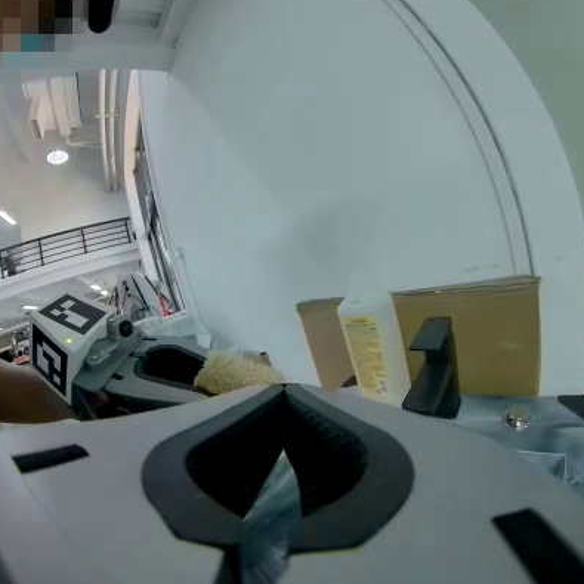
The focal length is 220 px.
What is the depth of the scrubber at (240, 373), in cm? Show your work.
Real size: about 7.3 cm
Opposite edges: (198, 373), (280, 373)
Apparent size = 280 - 198 = 82 px
Distance from the camera = focal length * real size / apparent size = 220 * 7.3 / 82 = 19.6 cm
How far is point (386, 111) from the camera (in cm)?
37.5
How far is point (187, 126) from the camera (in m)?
1.138
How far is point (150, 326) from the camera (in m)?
1.106
